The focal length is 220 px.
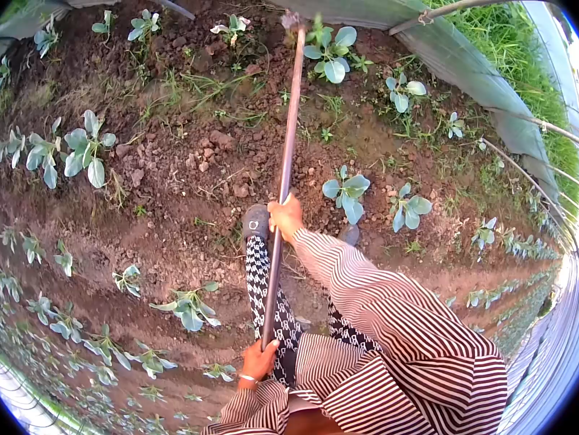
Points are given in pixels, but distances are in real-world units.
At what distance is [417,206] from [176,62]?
1279mm

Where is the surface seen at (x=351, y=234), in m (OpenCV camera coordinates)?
(0.317, 0.089, 1.096)

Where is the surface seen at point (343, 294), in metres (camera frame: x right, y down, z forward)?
(0.095, 0.136, 0.367)

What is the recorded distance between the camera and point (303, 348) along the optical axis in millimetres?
471

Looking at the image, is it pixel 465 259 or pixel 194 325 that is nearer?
pixel 194 325

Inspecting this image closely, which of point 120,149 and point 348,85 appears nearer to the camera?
point 120,149

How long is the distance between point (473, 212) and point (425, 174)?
57.8 centimetres

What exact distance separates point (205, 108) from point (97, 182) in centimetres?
57.2

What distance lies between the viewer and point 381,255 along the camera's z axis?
3.993 ft

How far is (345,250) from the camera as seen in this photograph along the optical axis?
40.4 centimetres

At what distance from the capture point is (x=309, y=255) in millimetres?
436

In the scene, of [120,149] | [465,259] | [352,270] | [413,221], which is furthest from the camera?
[465,259]

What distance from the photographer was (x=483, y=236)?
109.6 centimetres

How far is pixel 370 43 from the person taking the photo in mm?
736

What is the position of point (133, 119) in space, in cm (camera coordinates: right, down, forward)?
(-68.0, -41.7, 71.9)

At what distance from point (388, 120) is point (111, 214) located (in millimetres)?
1494

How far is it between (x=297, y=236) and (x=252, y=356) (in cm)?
29.4

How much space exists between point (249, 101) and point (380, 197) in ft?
2.552

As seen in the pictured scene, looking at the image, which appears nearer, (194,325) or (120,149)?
(120,149)

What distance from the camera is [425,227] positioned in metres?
1.124

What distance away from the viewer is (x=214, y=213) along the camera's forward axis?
3.246 feet

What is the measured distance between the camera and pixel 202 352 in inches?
43.90

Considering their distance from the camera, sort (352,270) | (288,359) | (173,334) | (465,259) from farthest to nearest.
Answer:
(465,259) > (173,334) > (288,359) > (352,270)
